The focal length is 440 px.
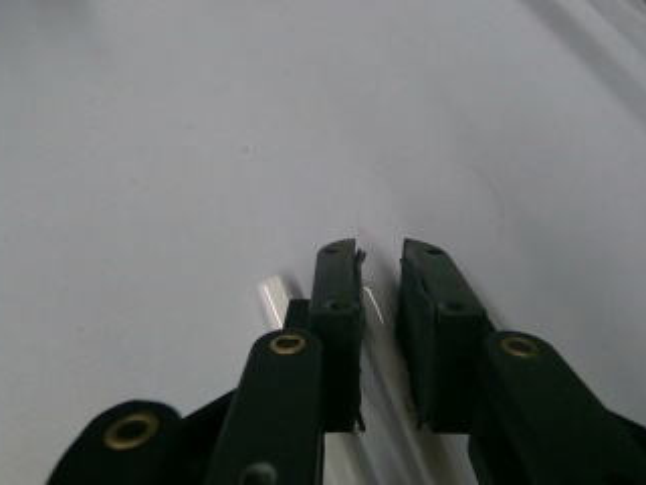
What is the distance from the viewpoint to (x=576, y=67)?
0.428ft

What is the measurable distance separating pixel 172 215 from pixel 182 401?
0.176 ft

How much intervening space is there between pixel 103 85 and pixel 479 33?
131 mm

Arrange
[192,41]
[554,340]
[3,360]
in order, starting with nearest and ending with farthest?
[554,340] < [3,360] < [192,41]

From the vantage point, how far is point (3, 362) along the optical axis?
12.2cm

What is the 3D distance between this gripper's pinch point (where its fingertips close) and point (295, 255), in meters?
0.021

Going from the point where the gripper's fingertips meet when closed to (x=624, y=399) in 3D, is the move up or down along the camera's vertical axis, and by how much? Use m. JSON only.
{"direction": "down", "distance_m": 0.028}

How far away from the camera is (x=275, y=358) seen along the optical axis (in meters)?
0.061

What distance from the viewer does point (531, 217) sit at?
11.4 centimetres

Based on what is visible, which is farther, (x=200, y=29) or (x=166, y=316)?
(x=200, y=29)

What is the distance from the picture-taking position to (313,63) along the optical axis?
147 mm

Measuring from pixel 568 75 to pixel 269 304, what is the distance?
0.111 meters

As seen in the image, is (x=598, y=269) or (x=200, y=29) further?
(x=200, y=29)

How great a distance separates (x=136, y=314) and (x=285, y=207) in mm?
51

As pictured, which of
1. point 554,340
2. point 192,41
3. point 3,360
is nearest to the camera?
point 554,340

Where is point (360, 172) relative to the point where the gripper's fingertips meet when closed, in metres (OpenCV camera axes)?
(-0.001, -0.027, 0.016)

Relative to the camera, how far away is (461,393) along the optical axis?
0.220 feet

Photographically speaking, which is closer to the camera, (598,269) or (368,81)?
(598,269)

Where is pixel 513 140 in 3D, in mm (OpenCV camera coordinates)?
(55, -29, 124)

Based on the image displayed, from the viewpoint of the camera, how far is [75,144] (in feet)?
0.491

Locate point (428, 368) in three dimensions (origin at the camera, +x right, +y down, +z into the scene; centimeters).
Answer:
(1.7, 2.0, 7.0)

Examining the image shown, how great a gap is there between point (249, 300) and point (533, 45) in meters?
0.118

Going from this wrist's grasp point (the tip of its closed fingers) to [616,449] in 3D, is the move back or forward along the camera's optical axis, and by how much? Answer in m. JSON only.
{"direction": "back", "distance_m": 0.068}

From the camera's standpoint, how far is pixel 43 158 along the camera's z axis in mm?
150

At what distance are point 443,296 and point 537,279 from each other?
50mm

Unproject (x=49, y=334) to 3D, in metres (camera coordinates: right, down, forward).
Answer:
(-0.076, 0.026, 0.123)

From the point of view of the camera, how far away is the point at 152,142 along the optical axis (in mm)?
145
